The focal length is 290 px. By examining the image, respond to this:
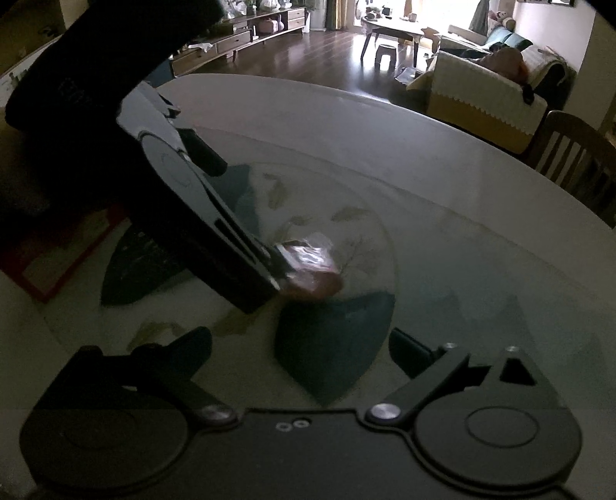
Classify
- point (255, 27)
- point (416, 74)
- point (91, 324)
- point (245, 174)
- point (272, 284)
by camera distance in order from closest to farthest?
1. point (272, 284)
2. point (91, 324)
3. point (245, 174)
4. point (416, 74)
5. point (255, 27)

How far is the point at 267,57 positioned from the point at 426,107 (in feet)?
6.519

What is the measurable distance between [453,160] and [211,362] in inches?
13.14

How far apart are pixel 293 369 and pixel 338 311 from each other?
0.051 meters

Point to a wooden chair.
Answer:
[573, 150]

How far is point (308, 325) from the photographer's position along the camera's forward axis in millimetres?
194

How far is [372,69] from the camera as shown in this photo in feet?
7.776

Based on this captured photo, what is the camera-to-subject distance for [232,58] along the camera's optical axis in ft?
8.069

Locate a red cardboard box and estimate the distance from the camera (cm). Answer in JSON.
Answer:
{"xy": [57, 262], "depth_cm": 19.3}

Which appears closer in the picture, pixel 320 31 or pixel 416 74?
pixel 416 74

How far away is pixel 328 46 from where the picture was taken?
281.9cm

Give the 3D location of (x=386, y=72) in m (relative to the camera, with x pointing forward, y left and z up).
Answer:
(2.359, -0.848, 1.963)

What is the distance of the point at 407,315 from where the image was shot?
0.197 metres

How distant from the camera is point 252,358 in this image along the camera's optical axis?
181mm

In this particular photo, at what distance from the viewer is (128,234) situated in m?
0.238

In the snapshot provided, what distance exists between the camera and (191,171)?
118 mm

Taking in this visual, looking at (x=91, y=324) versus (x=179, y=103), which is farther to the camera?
(x=179, y=103)

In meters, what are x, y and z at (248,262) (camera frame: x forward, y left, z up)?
(0.131, 0.025, 0.001)

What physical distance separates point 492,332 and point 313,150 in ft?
0.828
